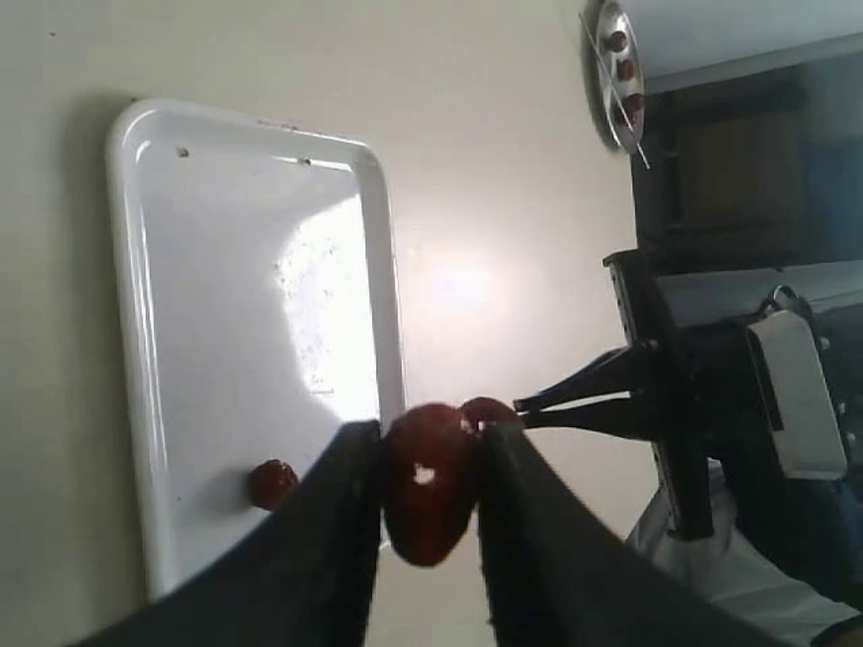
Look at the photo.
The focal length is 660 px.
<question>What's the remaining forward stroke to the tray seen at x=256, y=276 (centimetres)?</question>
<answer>23</answer>
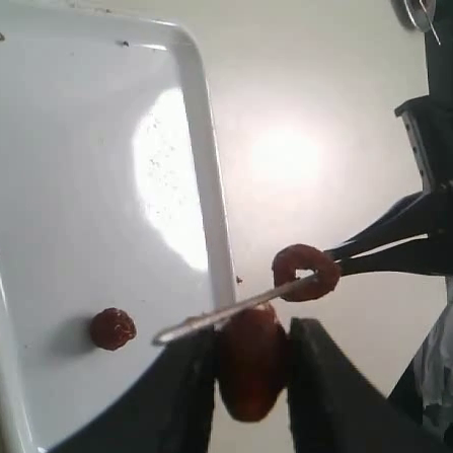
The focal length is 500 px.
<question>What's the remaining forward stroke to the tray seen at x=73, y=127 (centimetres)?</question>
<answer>19</answer>
